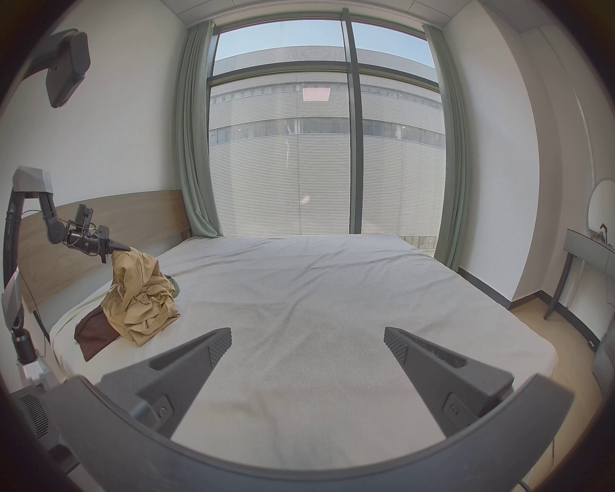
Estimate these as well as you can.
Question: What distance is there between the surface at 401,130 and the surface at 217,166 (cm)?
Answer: 178.6 cm.

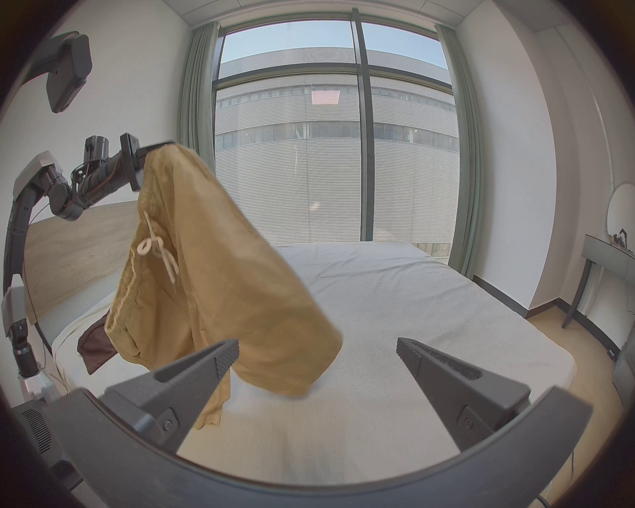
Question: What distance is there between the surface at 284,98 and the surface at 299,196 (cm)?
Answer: 95.3 cm.

